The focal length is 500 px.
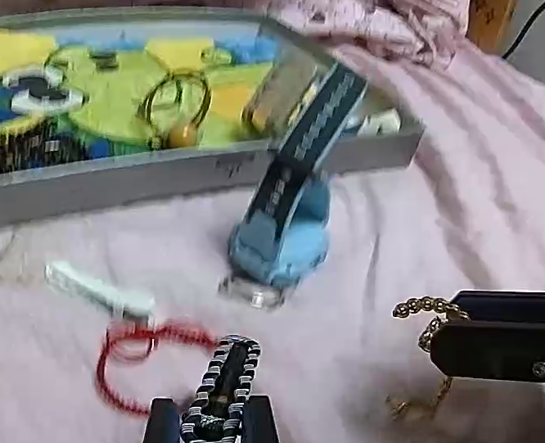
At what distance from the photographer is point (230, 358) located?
138 mm

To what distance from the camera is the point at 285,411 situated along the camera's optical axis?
7.33 inches

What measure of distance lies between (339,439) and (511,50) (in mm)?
612

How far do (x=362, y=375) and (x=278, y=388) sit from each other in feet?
0.131

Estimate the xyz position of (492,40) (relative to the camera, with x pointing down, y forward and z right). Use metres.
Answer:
(-0.267, 0.649, 0.323)

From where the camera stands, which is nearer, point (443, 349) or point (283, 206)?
point (443, 349)

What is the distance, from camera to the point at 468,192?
34.8cm

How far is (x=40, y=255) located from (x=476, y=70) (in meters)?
0.551

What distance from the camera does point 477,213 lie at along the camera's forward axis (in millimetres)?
330

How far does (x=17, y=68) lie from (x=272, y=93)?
22.0 centimetres

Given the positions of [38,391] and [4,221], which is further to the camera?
[4,221]

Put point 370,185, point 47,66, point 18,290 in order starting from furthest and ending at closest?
point 47,66 > point 370,185 > point 18,290

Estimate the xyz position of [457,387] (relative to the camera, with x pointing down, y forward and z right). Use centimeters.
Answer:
(7.4, 21.4, 8.8)

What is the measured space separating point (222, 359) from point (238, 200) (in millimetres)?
160

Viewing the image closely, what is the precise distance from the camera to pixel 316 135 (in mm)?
216

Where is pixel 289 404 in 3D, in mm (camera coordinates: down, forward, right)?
(71, 189, 8)

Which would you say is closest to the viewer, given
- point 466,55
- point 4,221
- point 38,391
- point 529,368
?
point 529,368

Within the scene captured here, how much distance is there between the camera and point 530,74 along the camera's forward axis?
606mm

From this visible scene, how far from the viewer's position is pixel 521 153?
423 millimetres

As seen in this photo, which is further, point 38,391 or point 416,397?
point 416,397

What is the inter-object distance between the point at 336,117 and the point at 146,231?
0.360 ft

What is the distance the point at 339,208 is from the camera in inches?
12.01

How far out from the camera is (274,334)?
0.711 ft
